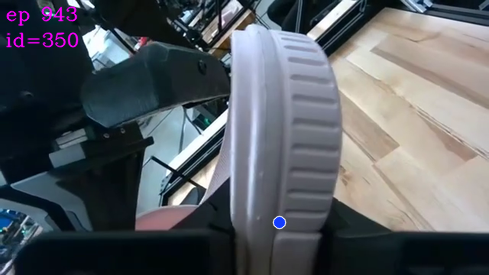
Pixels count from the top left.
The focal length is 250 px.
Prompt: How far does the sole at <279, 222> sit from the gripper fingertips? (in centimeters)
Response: 4.7 centimeters

